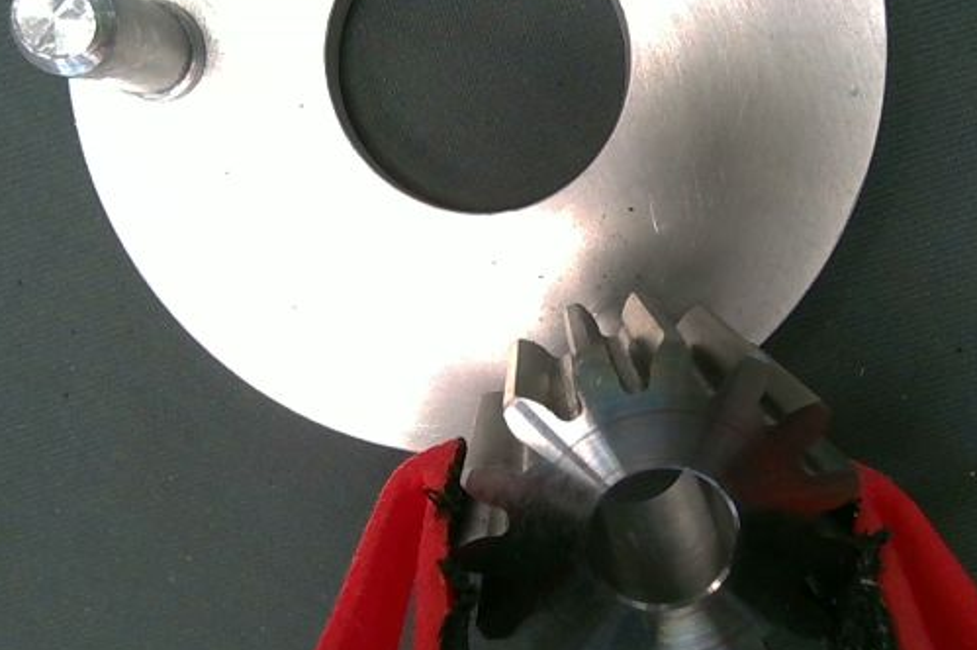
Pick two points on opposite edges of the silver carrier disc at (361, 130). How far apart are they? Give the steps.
Actual span ≈ 13.2 cm
Edge pixels: (79, 130), (876, 130)
Span in the image = 876 − 79 = 797 px
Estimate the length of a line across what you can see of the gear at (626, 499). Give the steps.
Actual span ≈ 3.3 cm
Edge pixels: (475, 434), (757, 556)
Span in the image = √((757 − 475)² + (556 − 434)²) = 307 px
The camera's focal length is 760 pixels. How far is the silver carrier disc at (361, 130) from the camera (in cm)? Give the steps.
Distance = focal length × actual span ÷ span in the image = 760 × 13.2 ÷ 797 = 12.6 cm
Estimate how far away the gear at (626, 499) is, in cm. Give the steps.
Distance = focal length × actual span ÷ span in the image = 760 × 3.3 ÷ 307 = 8.2 cm
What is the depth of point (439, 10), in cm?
12.8
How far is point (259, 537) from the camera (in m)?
0.143
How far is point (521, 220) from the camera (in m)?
0.128
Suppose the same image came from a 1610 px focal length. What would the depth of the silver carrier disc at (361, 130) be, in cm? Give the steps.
Distance = focal length × actual span ÷ span in the image = 1610 × 13.2 ÷ 797 = 26.7 cm
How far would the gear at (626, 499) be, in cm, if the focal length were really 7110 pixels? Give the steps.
Distance = focal length × actual span ÷ span in the image = 7110 × 3.3 ÷ 307 = 76.4 cm
